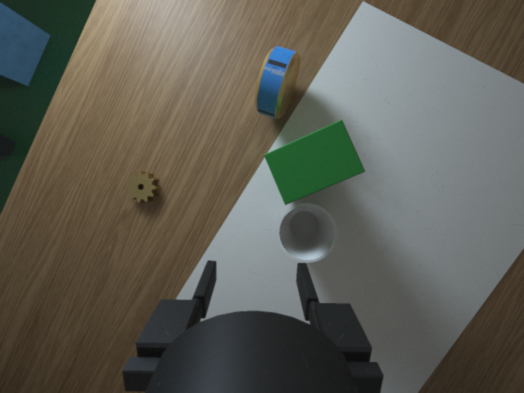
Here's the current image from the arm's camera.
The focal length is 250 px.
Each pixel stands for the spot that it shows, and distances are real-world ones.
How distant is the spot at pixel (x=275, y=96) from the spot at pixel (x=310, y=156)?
About 142 mm

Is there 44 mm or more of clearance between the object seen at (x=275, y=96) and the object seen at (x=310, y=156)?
Yes

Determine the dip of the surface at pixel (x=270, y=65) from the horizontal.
About 4°

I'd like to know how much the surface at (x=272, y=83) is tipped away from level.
About 23°

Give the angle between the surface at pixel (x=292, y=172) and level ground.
About 0°

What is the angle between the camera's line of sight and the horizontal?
About 82°

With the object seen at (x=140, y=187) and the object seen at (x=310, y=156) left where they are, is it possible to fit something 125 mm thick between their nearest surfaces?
Yes

